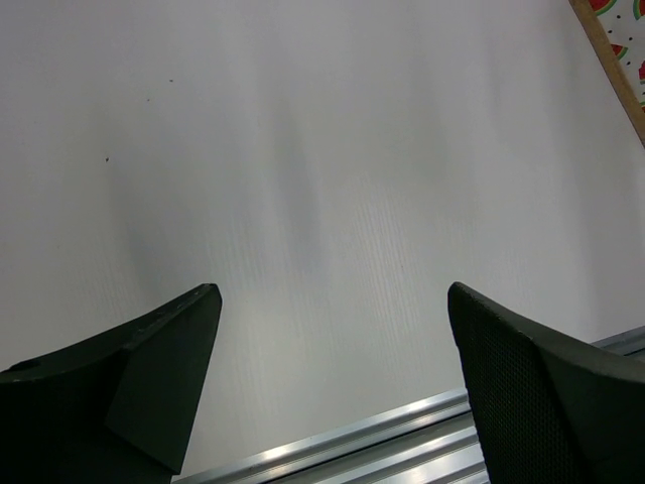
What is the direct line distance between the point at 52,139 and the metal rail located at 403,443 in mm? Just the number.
387
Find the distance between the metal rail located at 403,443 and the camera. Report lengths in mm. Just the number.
364
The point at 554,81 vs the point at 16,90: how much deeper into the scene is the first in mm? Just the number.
118
